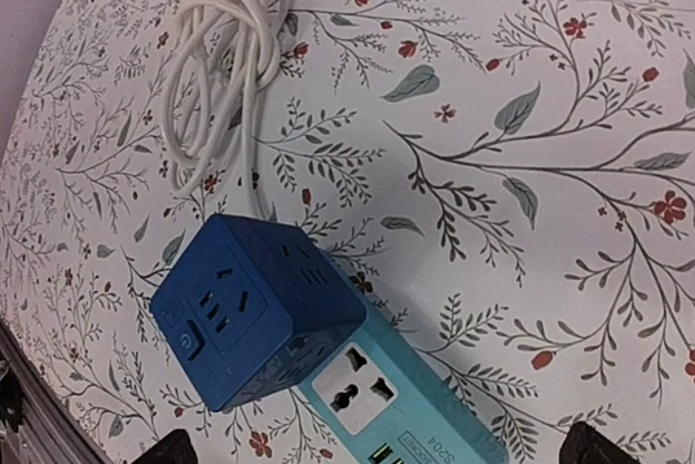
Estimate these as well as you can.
(1) If the screen darkens row by row starting at the top, which of the teal power strip or the dark blue cube-shaped plug goes dark first?
Solution: The dark blue cube-shaped plug.
(2) An arrow in the image starts at the teal power strip and ends at the dark blue cube-shaped plug. Ignoring vertical movement, which way does it point, right or left?
Solution: Left.
(3) If the teal power strip and the dark blue cube-shaped plug swapped places, which one would move rightward in the picture, the teal power strip or the dark blue cube-shaped plug?
Solution: The dark blue cube-shaped plug.
